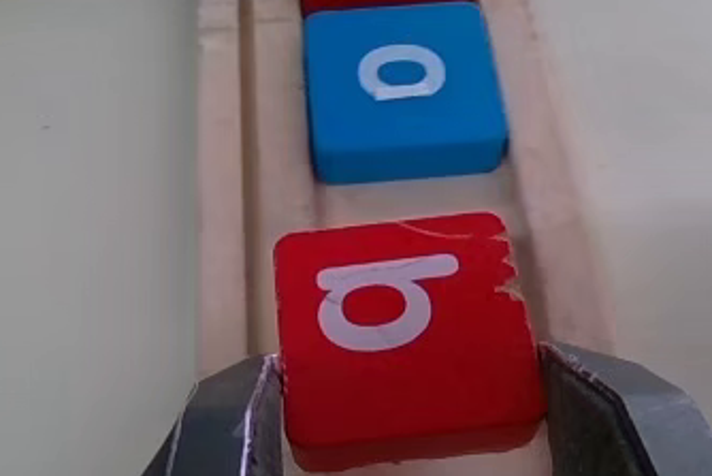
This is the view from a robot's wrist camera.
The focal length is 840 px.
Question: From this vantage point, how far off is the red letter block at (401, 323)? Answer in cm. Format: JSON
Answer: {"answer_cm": 10.2}

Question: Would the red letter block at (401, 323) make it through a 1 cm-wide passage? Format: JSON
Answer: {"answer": false}

